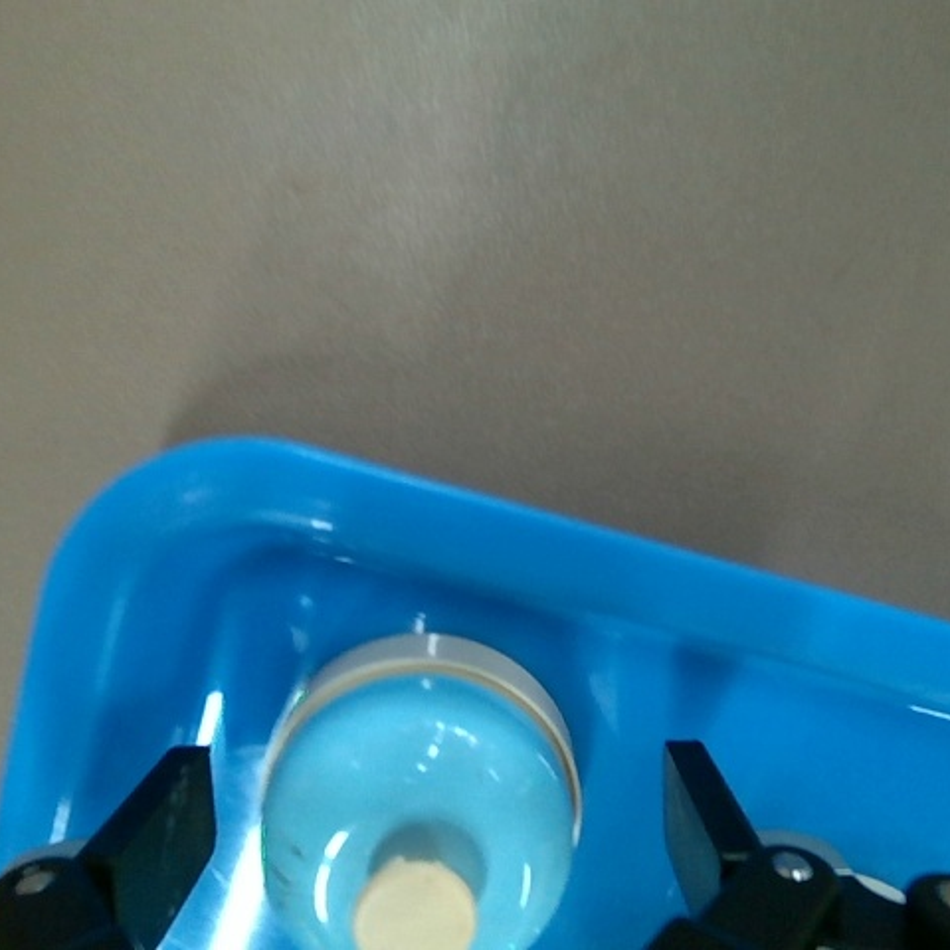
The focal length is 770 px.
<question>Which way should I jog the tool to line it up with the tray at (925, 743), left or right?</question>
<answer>That's right.</answer>
